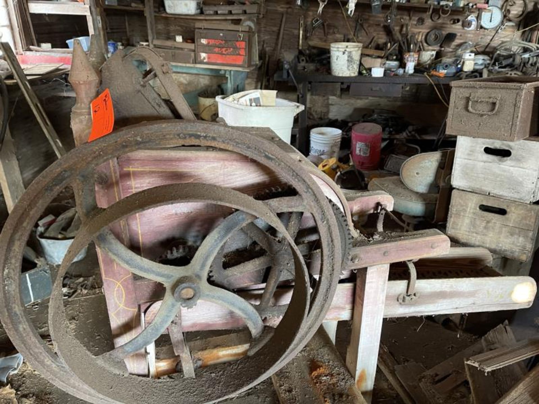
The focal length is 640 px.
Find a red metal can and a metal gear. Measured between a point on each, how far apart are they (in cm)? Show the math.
Red metal can: pixel (366, 145), depth ≈ 418.2 cm
Metal gear: pixel (343, 234), depth ≈ 211.9 cm
Offset across the image ≈ 60.9 cm
Depth offset = 418.2 − 211.9 = 206.3 cm
Straight-line distance = √(offset across the image² + depth offset²) = √(60.9² + 206.3²) = 215.1 cm
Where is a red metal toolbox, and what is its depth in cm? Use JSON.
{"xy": [222, 47], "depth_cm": 431.0}
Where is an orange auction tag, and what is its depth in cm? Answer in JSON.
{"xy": [102, 116], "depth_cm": 201.8}
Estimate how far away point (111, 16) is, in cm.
461.6
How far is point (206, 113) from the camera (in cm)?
452.3
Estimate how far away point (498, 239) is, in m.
2.973
